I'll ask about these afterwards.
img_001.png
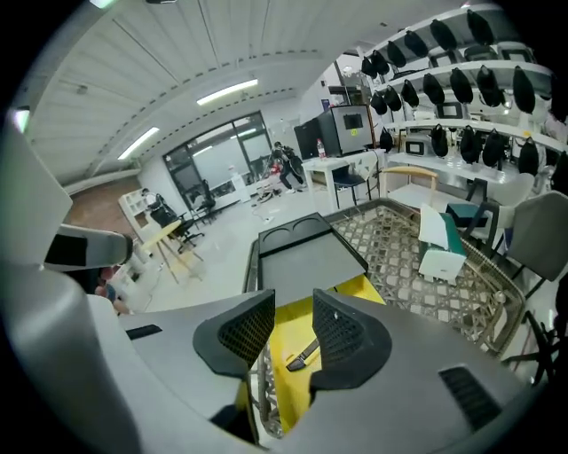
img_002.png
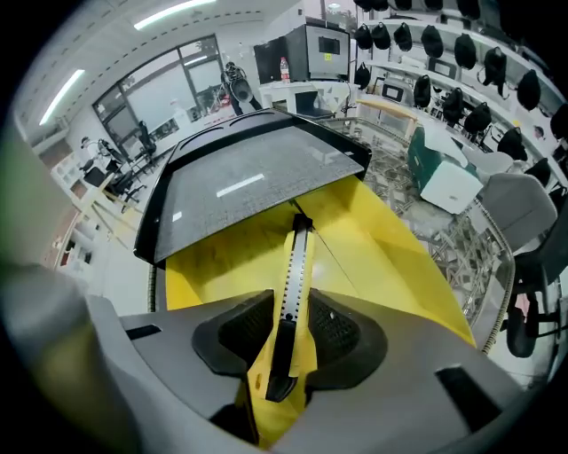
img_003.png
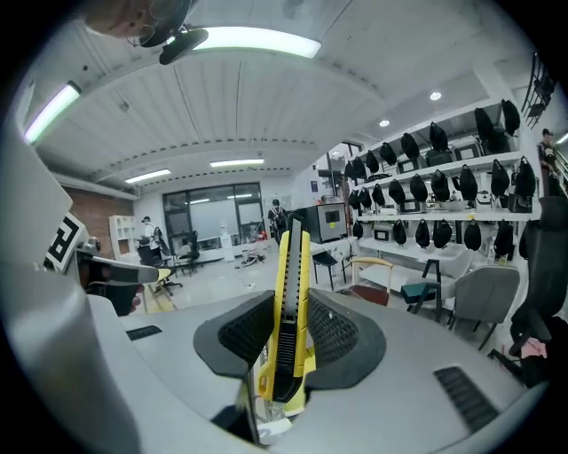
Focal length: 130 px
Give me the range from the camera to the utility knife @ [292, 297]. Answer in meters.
0.1m.
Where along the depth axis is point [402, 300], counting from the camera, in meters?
1.1m.
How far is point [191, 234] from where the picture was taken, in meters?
3.7m.
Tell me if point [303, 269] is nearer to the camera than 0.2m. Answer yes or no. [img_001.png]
No.
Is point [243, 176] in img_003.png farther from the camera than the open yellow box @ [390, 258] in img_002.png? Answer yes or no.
Yes.
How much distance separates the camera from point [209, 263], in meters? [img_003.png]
3.7m.
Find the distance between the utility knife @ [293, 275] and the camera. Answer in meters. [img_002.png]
0.1m.
